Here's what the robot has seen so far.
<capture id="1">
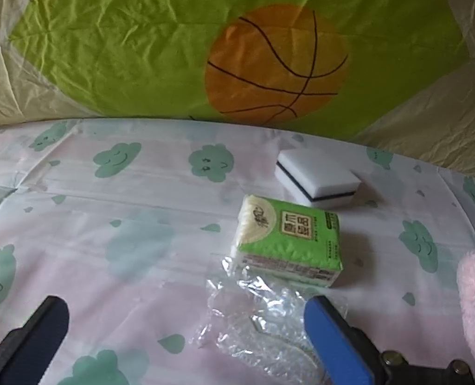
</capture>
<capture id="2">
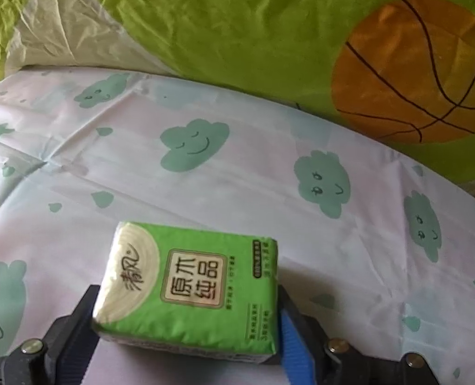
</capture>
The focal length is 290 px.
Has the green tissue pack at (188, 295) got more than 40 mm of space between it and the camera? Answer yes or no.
Yes
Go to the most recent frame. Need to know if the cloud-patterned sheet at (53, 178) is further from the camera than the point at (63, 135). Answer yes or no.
No
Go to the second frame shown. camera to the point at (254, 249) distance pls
112 mm or so.
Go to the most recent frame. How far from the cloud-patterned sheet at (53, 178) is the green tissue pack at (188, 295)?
Best guess: 125 mm.
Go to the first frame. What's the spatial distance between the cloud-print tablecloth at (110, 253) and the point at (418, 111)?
Around 380 mm, point to point.
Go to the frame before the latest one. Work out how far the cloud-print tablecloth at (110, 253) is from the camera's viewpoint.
It's roughly 174 mm from the lens.
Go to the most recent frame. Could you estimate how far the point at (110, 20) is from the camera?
Close to 200 mm.
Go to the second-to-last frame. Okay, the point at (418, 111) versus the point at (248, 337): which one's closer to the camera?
Closer: the point at (248, 337)
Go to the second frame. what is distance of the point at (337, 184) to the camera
It's about 197 mm away.
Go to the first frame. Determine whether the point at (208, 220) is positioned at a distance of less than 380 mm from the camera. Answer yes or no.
Yes
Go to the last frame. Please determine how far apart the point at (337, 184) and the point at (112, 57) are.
Just about 235 mm.
